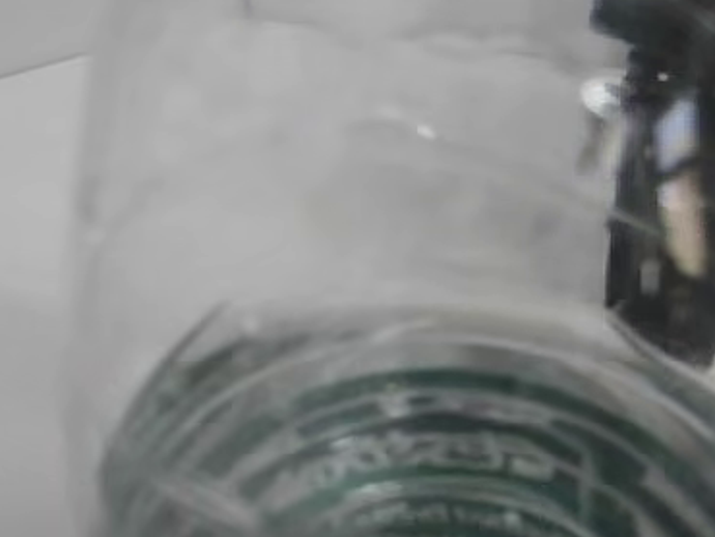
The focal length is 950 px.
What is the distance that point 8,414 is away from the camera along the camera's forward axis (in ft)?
0.79

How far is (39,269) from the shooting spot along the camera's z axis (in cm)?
31.0

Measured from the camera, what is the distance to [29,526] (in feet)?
0.67

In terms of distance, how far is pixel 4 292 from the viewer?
0.29m
